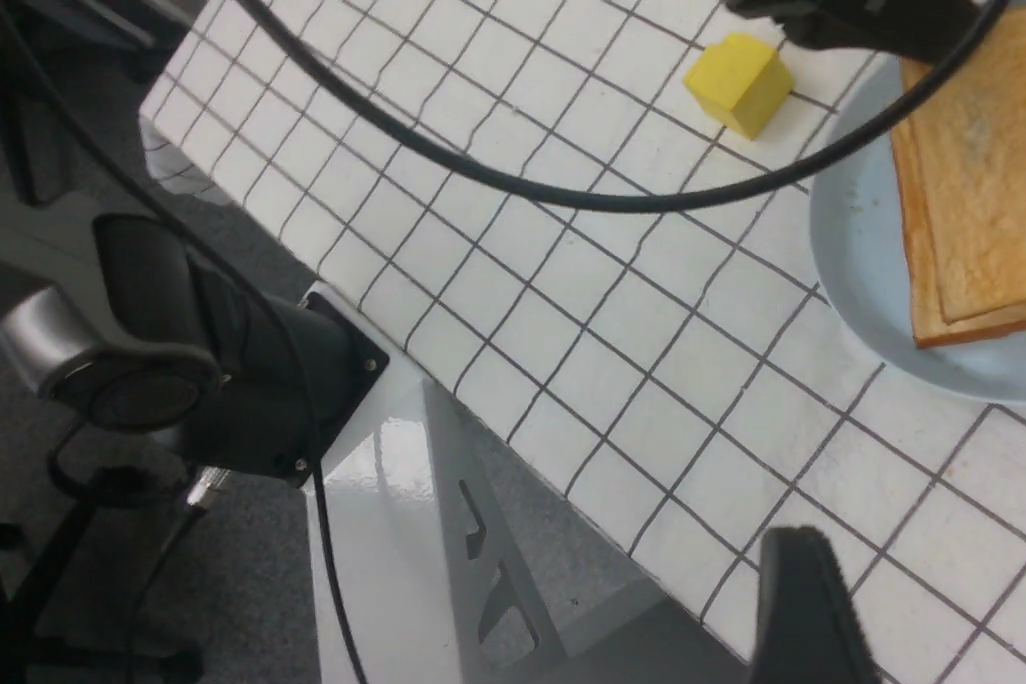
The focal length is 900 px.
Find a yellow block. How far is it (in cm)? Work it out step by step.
Position in the image: (736, 78)
Opposite edges: (702, 53), (777, 107)
Span in the image = √((777 - 702)² + (107 - 53)²) = 92 px
Physical span ≈ 4.7 cm
Depth = focal length · physical span / span in the image = 900 · 4.7 / 92 = 46.0 cm
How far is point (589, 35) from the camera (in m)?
0.551
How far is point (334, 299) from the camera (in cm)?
59.5
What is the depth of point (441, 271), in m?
0.562
